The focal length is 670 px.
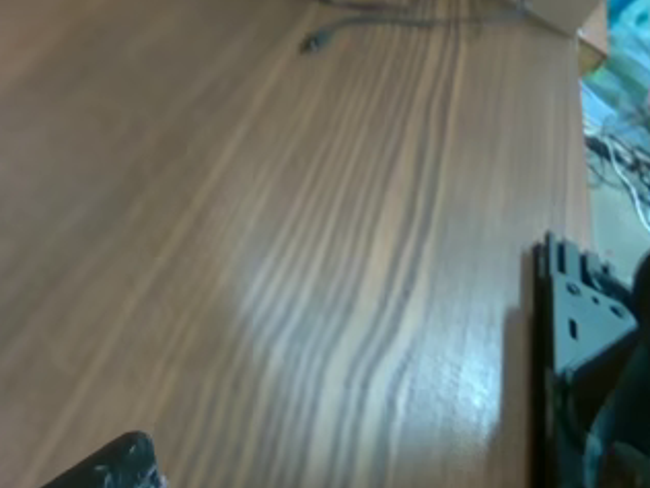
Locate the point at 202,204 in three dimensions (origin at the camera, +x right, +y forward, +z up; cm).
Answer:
(-6.8, 38.4, 2.2)

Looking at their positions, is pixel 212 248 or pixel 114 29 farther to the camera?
pixel 114 29

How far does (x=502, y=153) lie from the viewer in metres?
0.542

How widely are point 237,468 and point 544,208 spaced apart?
330mm

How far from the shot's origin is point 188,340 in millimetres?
329

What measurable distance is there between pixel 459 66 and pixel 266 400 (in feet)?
1.288

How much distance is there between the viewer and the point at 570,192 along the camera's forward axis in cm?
54.9

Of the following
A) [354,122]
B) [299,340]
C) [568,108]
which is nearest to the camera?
[299,340]

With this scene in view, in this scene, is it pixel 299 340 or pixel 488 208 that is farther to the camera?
pixel 488 208

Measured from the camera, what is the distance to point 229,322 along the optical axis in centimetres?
34.3

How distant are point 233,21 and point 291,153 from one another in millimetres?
133

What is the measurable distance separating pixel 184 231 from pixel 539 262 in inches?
9.81

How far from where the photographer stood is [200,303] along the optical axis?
344 mm

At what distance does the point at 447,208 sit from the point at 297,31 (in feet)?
0.618

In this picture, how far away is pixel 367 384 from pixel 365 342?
2.5 centimetres

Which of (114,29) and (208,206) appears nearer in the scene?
(208,206)

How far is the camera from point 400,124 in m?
0.508

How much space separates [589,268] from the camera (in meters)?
0.453

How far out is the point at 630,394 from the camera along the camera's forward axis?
0.319 metres

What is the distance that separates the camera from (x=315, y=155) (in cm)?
44.7

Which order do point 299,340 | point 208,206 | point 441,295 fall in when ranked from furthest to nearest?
point 441,295 → point 208,206 → point 299,340

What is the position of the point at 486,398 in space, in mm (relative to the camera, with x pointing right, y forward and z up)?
(94, 380, -89)

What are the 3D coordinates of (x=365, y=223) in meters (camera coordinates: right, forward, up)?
(0.026, 0.427, 0.013)
